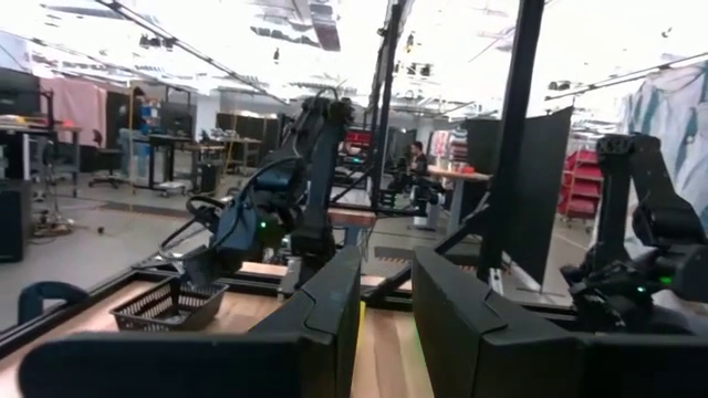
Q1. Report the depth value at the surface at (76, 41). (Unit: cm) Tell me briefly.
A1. The surface at (76, 41) lies at roughly 469.4 cm from the camera.

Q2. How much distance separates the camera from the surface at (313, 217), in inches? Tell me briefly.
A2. Seen from the camera, the surface at (313, 217) lies at a depth of 28.4 in.

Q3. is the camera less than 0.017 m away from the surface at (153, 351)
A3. No.

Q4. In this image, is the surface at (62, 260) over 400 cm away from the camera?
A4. No.

